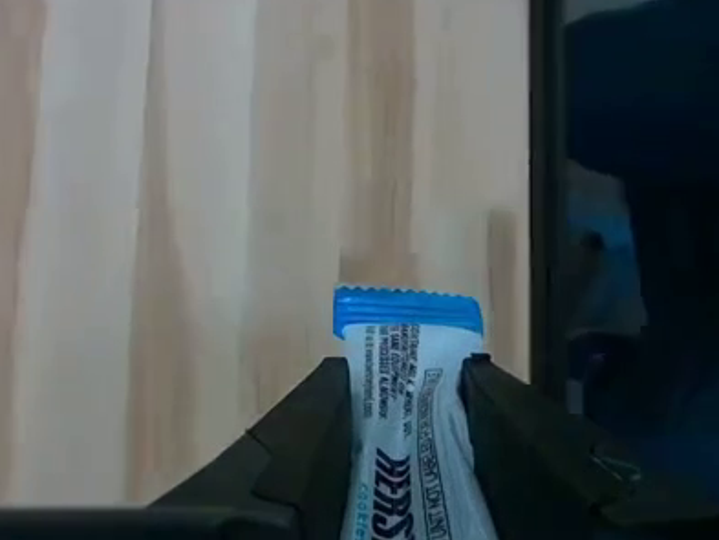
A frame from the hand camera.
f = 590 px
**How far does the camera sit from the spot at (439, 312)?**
roughly 4.2 in

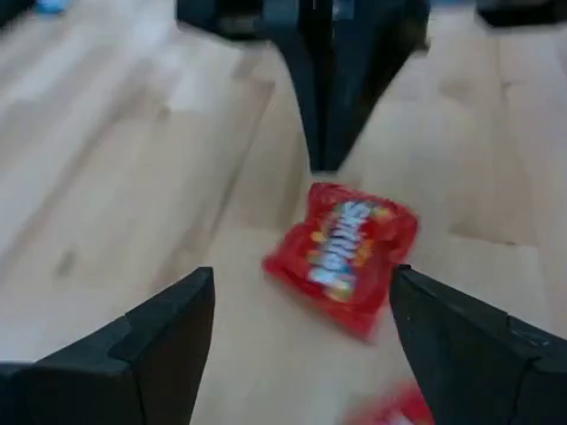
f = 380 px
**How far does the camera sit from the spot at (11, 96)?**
roughly 13.6 in

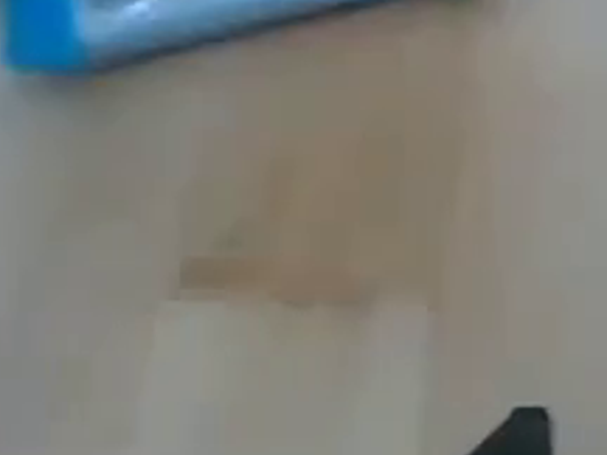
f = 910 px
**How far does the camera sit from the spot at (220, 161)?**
roughly 6.5 in

